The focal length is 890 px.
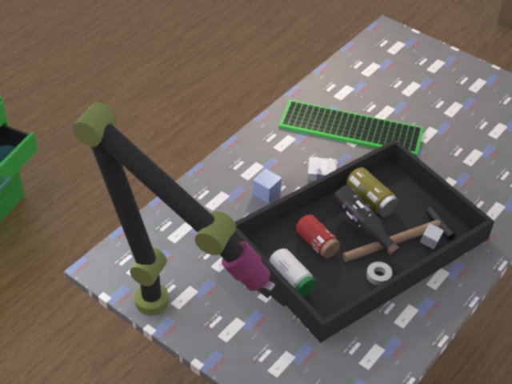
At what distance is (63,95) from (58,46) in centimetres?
37.5

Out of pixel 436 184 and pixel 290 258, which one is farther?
pixel 436 184

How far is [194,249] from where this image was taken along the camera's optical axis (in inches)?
95.23

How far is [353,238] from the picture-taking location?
2.454m

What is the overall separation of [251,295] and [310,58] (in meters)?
2.123

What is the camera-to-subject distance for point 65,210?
349.8 cm

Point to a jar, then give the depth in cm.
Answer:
(372, 192), 248.9 cm

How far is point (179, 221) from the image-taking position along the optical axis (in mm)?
2489

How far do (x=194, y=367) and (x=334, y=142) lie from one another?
2.945 feet

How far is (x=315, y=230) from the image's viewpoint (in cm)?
239.2

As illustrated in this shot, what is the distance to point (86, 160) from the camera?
145.49 inches

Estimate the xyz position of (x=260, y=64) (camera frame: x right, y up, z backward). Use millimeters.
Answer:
(21, 598, -4172)

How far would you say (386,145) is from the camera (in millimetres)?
2616

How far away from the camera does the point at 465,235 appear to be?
2375 mm

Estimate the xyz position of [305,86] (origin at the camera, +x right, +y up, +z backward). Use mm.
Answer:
(161, 348, -2918)

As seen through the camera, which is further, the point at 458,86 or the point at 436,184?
the point at 458,86

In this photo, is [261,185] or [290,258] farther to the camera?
[261,185]

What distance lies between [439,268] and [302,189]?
0.433 meters
